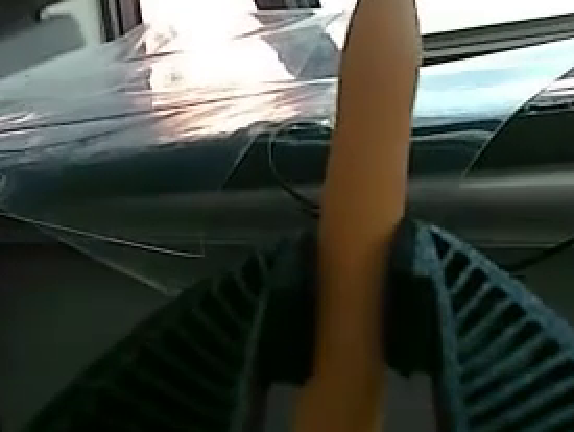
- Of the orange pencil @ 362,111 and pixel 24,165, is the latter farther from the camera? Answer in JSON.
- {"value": true}
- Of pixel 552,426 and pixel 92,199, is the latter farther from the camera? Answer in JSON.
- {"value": true}
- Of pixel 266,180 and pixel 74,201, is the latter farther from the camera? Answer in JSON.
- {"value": true}
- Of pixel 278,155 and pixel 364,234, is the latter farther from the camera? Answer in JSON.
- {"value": false}
